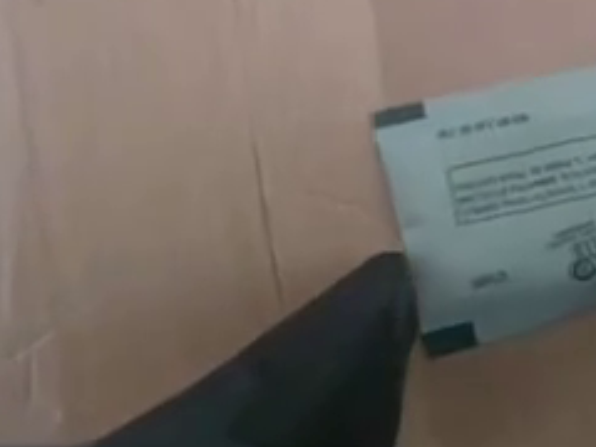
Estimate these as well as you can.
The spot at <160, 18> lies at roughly 0.11 metres from the camera.
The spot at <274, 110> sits 0.11 metres from the camera.
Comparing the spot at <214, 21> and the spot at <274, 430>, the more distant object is the spot at <214, 21>.
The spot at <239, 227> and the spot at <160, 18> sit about 0.03 metres from each other.
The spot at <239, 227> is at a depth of 0.11 metres.
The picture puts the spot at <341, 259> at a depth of 0.11 metres.
